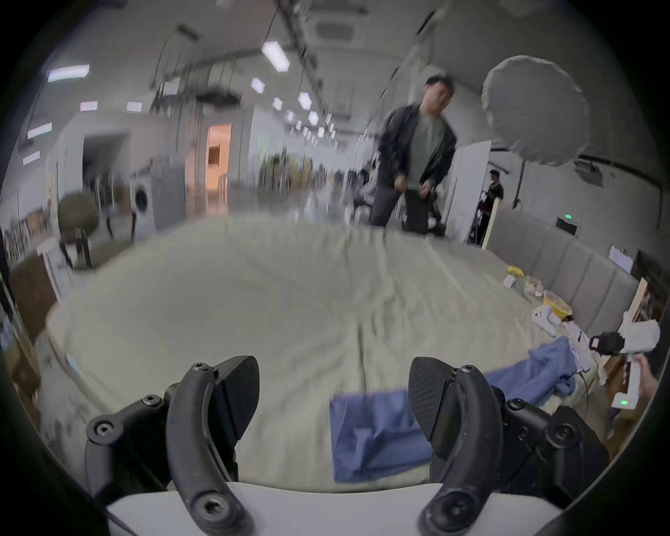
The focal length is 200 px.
- What's the distance to the spot at pixel <232, 151> from the camera position? In cm, please. Digits only.
= 558.2
- I wonder if the spot at pixel <295, 395> is further away from the camera than the spot at pixel <469, 362>.
= No.
- The spot at pixel <168, 324> and the spot at pixel <473, 194>: which is further from the camera?
= spot at pixel <473, 194>
- Can you tell how far the spot at pixel <172, 330> is from the camera? In cm, please. Digits only.
= 30.0
- Distance, the spot at pixel <172, 330> to the spot at pixel <295, 395>? In cm, please. Digits only.
= 27.9
- I need the actual distance from the spot at pixel <367, 405> to the spot at pixel <469, 362>, not the on-screen one. In cm, please. Digits only.
= 25.2
